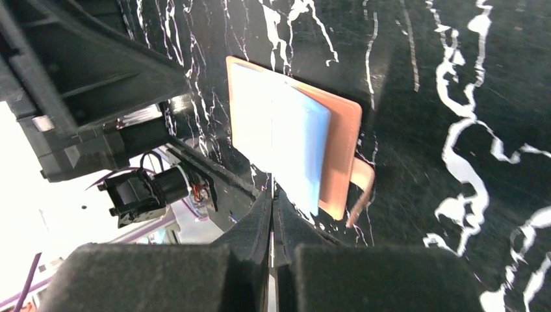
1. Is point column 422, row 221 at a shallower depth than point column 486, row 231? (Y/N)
N
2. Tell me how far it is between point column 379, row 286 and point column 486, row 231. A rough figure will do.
16 cm
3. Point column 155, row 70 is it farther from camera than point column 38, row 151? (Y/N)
N
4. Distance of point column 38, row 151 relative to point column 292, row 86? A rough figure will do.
45 cm
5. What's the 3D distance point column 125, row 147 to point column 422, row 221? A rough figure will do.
49 cm
